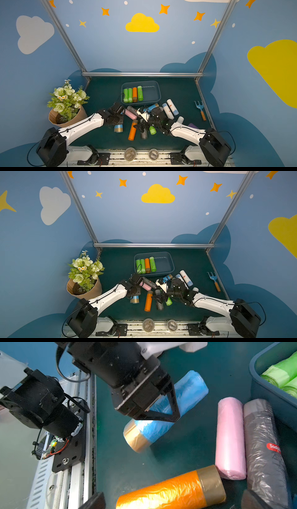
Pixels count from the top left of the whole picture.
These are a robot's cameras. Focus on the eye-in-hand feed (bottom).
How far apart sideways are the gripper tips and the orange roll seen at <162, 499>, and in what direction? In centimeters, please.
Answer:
Roughly 1.1 cm left.
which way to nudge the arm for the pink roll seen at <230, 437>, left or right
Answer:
Pretty sure it's right.
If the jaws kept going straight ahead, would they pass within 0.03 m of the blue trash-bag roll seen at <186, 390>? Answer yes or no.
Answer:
no
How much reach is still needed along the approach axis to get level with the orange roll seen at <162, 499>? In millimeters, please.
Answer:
66 mm along the approach axis.
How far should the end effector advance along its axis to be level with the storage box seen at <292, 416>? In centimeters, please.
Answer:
Estimated 12.9 cm.
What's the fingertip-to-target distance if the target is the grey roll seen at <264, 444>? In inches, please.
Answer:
About 6.5 in from the grey roll seen at <264, 444>.
